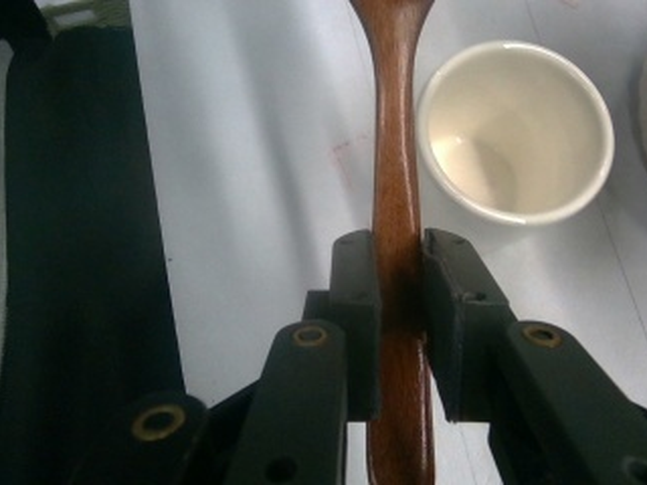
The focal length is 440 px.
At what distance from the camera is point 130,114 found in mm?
290

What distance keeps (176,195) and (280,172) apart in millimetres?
48

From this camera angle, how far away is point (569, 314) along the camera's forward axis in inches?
7.35

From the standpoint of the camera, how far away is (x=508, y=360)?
65 millimetres

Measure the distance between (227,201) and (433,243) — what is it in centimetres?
13.1

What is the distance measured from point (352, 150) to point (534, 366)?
0.161 meters

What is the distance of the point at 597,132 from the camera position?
134 millimetres

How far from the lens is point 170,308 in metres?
0.197

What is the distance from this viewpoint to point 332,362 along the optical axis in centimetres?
6.4

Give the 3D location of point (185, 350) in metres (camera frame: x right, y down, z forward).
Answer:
(-0.058, 0.046, 0.192)

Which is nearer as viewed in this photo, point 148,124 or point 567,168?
point 567,168

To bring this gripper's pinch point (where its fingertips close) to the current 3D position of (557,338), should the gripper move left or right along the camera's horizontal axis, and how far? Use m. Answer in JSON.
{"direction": "right", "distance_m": 0.018}

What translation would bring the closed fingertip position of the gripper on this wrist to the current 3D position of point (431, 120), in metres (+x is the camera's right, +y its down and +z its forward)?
(0.021, -0.051, 0.045)

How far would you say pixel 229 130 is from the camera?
21.2 centimetres

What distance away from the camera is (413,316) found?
3.63 inches

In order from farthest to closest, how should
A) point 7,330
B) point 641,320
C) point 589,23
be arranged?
point 7,330 → point 589,23 → point 641,320

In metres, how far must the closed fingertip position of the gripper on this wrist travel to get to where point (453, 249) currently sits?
0.024

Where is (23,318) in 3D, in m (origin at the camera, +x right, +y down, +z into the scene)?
(-0.165, 0.042, 0.255)

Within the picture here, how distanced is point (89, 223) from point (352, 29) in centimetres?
18.3

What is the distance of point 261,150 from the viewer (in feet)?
0.686

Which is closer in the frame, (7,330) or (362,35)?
(362,35)

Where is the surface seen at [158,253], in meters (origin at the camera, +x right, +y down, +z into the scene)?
(-0.073, 0.005, 0.204)

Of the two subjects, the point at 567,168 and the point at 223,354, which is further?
the point at 223,354

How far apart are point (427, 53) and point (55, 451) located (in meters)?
0.285

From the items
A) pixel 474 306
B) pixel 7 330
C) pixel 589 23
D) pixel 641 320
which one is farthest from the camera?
pixel 7 330

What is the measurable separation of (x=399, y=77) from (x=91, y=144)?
0.781ft

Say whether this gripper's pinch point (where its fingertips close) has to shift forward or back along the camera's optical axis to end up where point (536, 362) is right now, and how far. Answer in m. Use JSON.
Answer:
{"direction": "back", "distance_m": 0.051}
